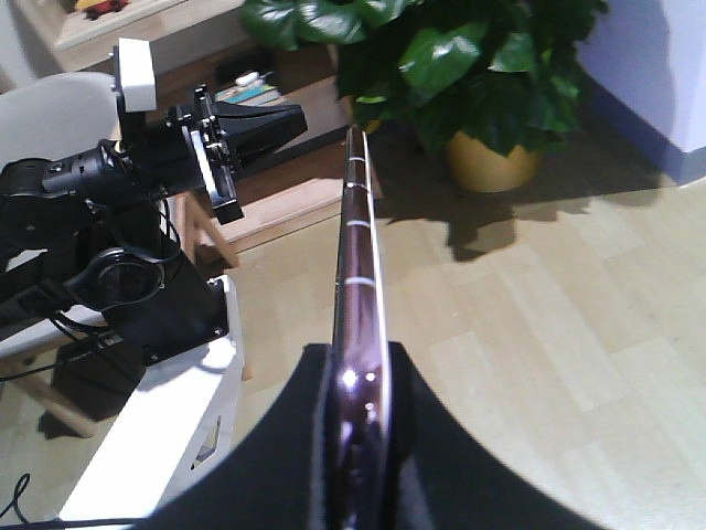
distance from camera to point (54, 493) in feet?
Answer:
4.6
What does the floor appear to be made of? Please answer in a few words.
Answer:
Pale wood or wood-look planks
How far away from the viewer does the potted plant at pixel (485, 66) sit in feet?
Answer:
3.6
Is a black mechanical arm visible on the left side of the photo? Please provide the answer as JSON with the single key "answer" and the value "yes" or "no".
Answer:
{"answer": "yes"}
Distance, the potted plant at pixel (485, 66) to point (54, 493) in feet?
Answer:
4.8
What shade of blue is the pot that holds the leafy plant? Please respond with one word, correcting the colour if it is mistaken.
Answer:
Yellow
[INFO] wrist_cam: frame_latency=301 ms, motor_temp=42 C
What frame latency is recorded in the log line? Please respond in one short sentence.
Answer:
The recorded frame latency is 301 ms.
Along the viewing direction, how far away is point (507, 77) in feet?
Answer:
4.0
